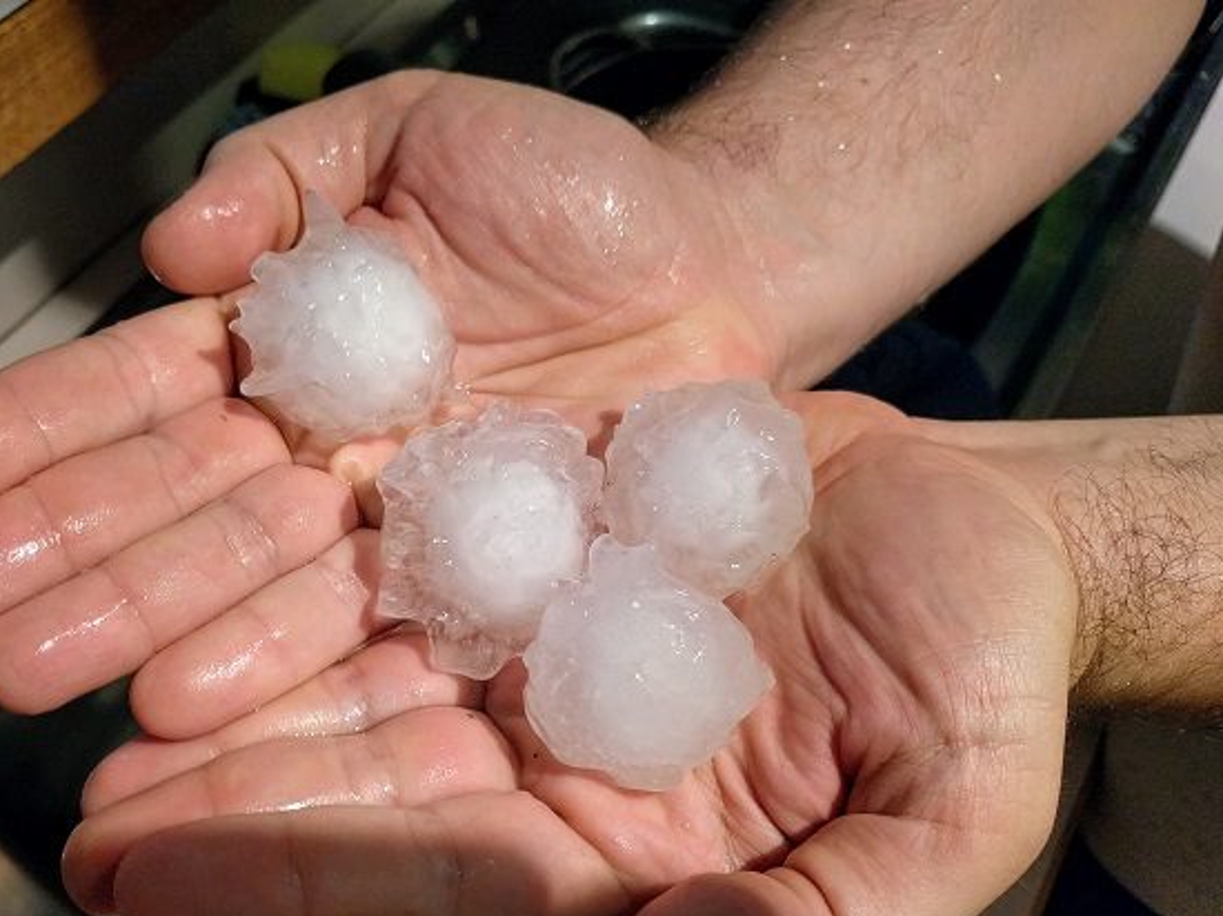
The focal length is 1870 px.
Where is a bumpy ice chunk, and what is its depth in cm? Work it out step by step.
Position in the image: (485, 530)
Endpoints: (434, 663), (537, 410)
Size in the image = sqrt((537 - 434)^2 + (663 - 410)^2) = 273 px
Actual size ≈ 4.6 cm
Distance = focal length * actual size / size in the image = 1870 * 4.6 / 273 = 31.5 cm
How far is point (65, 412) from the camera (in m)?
0.320
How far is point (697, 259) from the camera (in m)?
0.356
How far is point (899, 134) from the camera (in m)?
0.402
